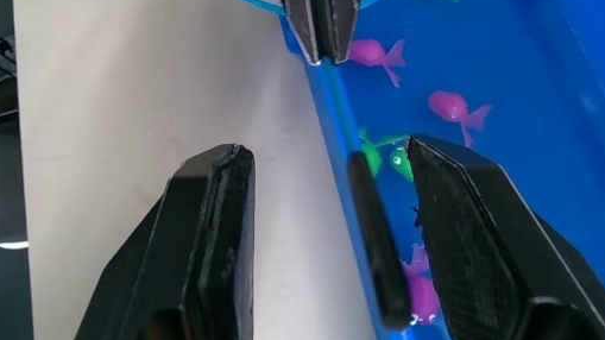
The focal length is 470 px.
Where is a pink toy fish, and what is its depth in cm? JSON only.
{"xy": [446, 104], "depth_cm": 27.3}
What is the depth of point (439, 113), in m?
0.28
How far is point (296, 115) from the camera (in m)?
0.30
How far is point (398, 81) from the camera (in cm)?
29.5
